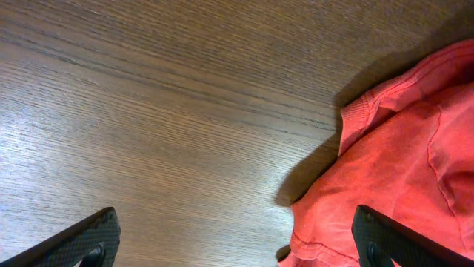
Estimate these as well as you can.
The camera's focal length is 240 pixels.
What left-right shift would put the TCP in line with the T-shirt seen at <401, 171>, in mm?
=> Right by 122 mm
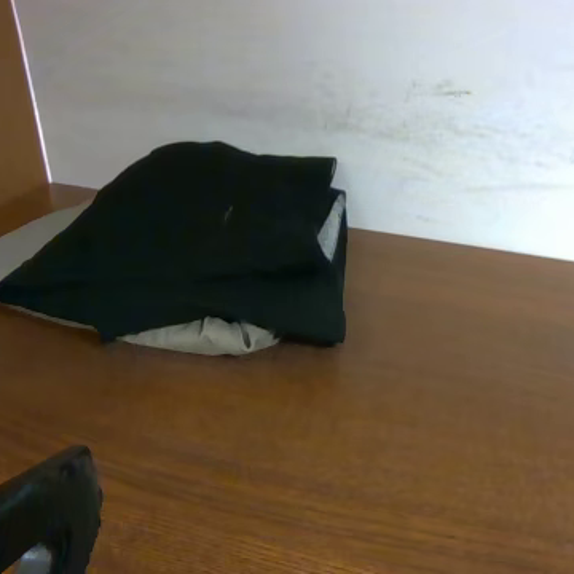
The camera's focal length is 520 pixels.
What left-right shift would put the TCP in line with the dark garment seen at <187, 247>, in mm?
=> Left by 146 mm
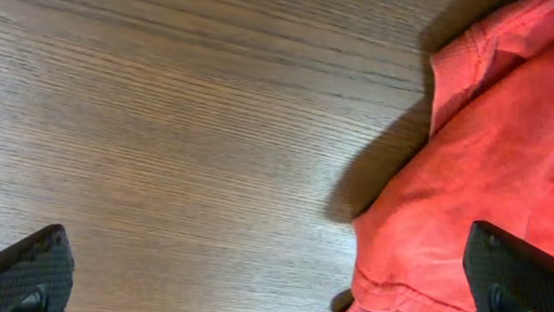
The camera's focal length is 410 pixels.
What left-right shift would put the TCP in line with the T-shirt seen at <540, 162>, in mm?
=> Right by 119 mm
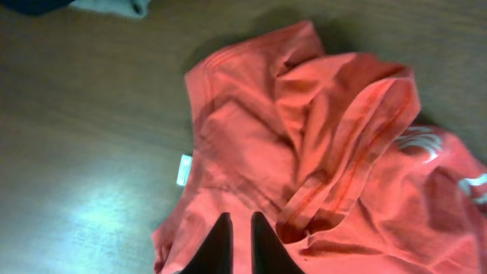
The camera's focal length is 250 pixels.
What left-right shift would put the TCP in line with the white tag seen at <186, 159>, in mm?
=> Left by 60 mm
